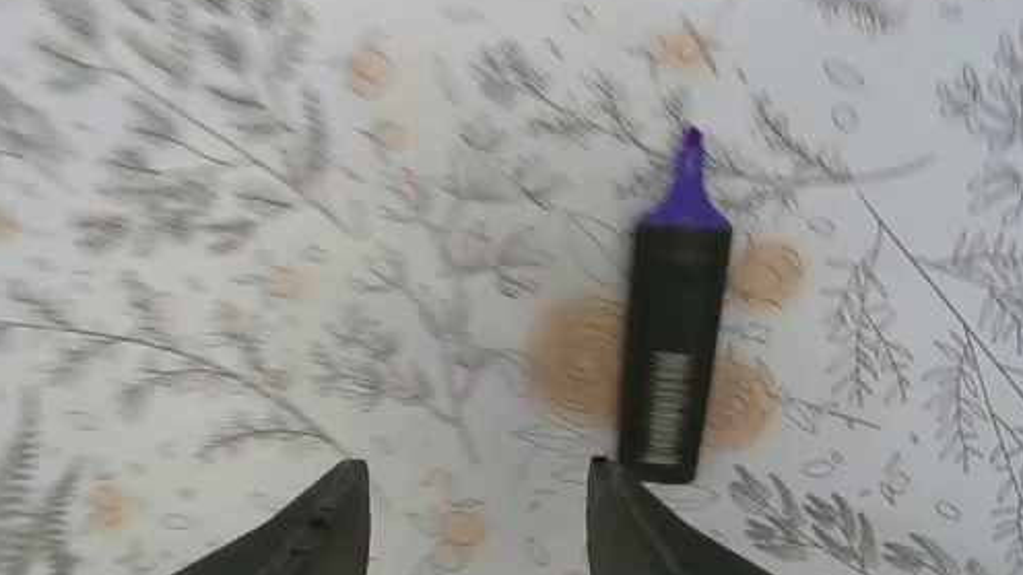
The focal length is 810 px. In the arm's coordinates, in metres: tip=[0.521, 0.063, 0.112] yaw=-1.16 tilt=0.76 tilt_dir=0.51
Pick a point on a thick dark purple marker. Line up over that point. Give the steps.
Thick dark purple marker: pixel (683, 235)
Where the gripper would land: (511, 400)
Gap right in the image ≈ 0.048 m
Gap up in the image ≈ 0.048 m
Image right, in the arm's axes = (cos(yaw), sin(yaw)) = (cos(-1.16), sin(-1.16)) = (0.399, -0.917)
Image up, in the arm's axes = (-sin(yaw), cos(yaw)) = (0.917, 0.399)
Move = gap right · image right + gap up · image up = 0.048 · (0.399, -0.917) + 0.048 · (0.917, 0.399) = (0.063, -0.025) m
New position = tip + move = (0.521, 0.063) + (0.063, -0.025) = (0.584, 0.038) m
Distance to move = √(0.063² + (-0.025)²) = 0.068 m
Lined up already (within 0.02 m)? 0.068 ≥ 0.02, so no
